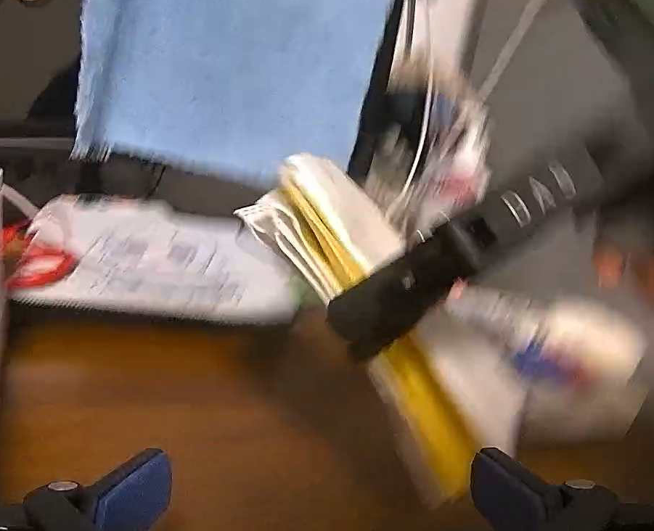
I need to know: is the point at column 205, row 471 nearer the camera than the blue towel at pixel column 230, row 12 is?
Yes.
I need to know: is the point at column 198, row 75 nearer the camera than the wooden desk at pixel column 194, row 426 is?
No.
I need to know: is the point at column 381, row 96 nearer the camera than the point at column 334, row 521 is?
No.
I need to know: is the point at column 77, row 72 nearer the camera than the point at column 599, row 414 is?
No.
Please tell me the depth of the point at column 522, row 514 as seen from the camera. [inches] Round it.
4 inches.
